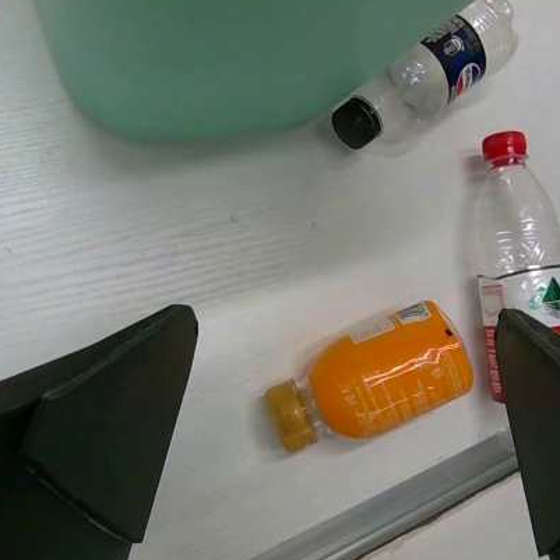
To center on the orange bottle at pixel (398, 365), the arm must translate right.
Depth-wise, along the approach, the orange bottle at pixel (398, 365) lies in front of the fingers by 68mm.
